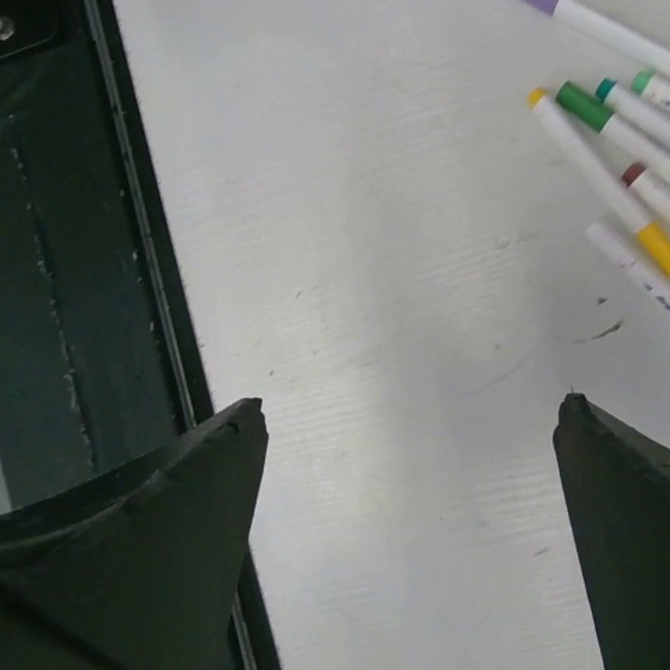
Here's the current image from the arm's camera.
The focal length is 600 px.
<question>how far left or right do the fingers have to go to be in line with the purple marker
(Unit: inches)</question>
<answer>right 4.9 inches</answer>
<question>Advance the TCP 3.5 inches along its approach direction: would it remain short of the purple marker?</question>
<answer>yes</answer>
